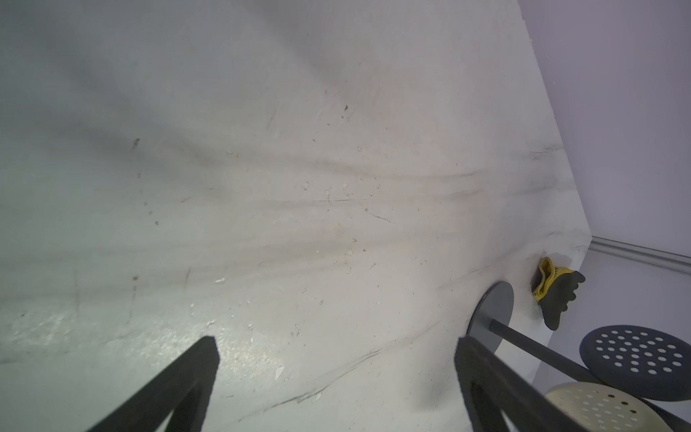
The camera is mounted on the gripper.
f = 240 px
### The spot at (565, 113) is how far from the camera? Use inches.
15 inches.

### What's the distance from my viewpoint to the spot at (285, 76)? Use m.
0.15 meters.

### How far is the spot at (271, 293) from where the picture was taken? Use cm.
18 centimeters.

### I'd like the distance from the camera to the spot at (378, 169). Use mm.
208 millimeters.

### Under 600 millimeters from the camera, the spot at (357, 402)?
Yes.

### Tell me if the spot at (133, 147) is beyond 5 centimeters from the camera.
Yes.

